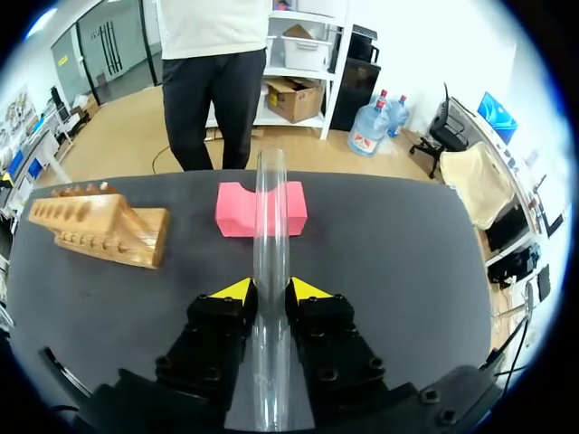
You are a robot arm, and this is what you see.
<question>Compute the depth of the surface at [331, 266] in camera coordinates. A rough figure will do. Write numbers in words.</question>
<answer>Eighteen centimetres.</answer>
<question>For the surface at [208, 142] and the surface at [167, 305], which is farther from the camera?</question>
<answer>The surface at [208, 142].</answer>
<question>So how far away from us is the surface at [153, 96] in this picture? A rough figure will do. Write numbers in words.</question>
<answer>One hundred ninety-seven centimetres.</answer>
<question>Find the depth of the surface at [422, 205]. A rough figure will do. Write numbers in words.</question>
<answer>Twenty-four centimetres.</answer>
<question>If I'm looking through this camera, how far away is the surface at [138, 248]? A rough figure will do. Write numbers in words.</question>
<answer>Fifteen centimetres.</answer>
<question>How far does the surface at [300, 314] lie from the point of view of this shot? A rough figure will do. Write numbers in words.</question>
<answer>Seven centimetres.</answer>
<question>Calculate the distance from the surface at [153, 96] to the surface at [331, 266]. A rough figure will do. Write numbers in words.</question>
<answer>Three hundred eleven centimetres.</answer>
